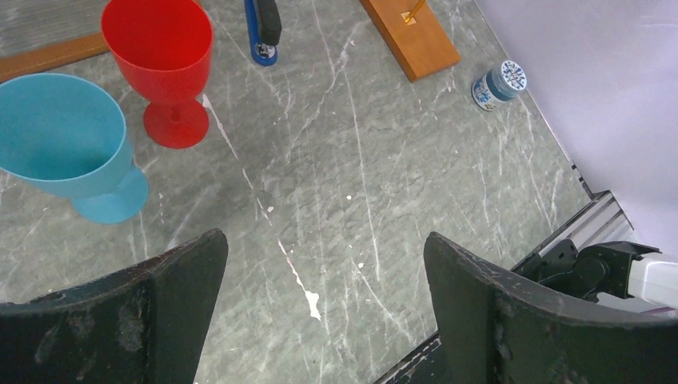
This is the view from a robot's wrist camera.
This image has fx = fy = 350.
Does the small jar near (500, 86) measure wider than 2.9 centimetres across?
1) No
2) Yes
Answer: 2
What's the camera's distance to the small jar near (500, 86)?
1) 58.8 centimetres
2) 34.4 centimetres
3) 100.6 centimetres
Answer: 1
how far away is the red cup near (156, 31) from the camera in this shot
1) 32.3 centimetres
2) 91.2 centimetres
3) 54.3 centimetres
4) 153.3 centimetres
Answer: 1
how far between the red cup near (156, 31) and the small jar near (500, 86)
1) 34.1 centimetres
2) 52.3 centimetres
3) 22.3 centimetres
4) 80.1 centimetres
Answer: 2
